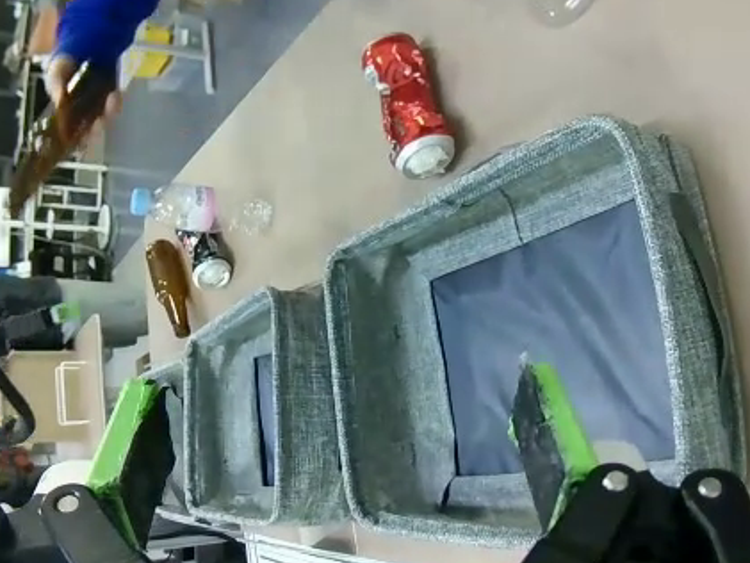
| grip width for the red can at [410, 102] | 5 cm |
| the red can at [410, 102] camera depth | 52 cm |
